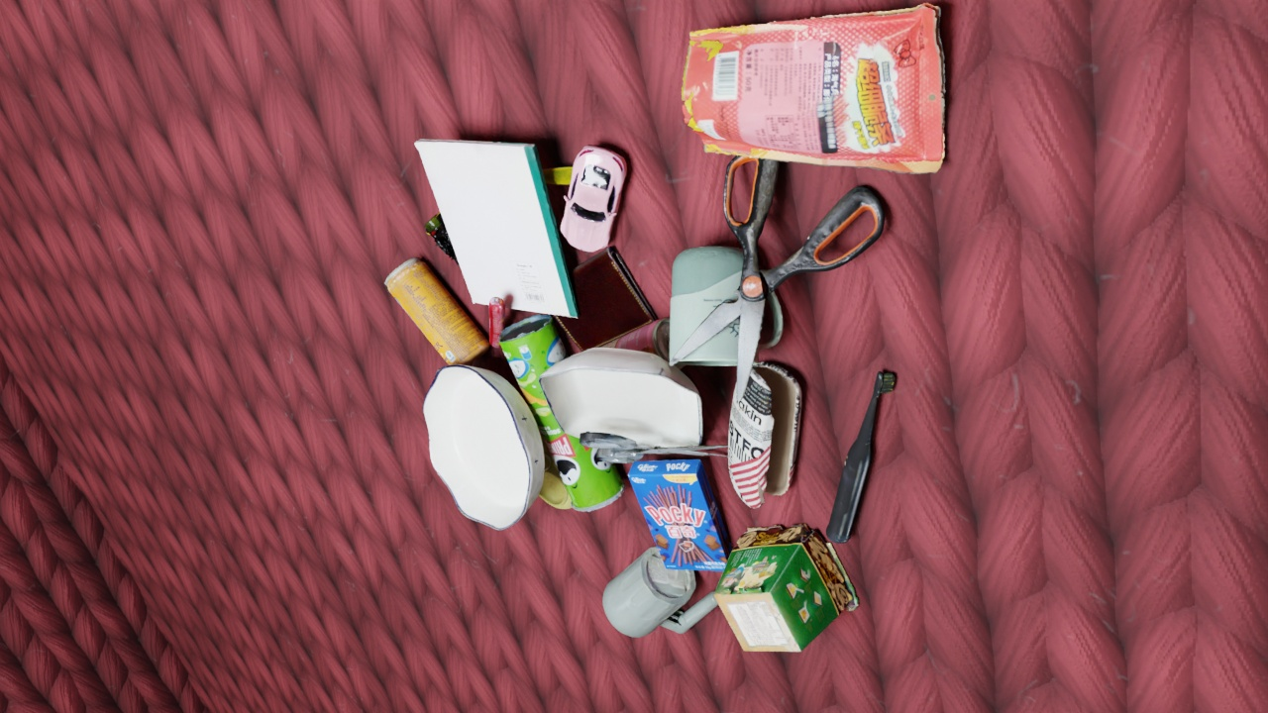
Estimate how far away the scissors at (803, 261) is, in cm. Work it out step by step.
Edges: (748, 157), (687, 362)
Physical size across the view ≈ 18.6 cm
Apparent size = √((748 - 687)² + (362 - 157)²) = 214 px
Focal length ≈ 910 px
Depth = focal length × physical size / apparent size = 910 × 18.6 / 214 = 79.1 cm
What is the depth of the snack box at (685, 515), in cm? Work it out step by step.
Edges: (661, 459), (702, 571)
Physical size across the view ≈ 13.8 cm
Apparent size = √((702 - 661)² + (571 - 459)²) = 119 px
Depth = focal length × physical size / apparent size = 910 × 13.8 / 119 = 105.5 cm
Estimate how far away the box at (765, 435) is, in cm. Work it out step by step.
Edges: (770, 363), (753, 508)
Physical size across the view ≈ 15.2 cm
Apparent size = √((770 - 753)² + (508 - 363)²) = 146 px
Depth = focal length × physical size / apparent size = 910 × 15.2 / 146 = 94.7 cm
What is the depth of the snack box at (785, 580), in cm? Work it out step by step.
Edges: (713, 596), (857, 596)
Physical size across the view ≈ 15.8 cm
Apparent size = 857 - 713 = 144 px
Depth = focal length × physical size / apparent size = 910 × 15.8 / 144 = 99.8 cm
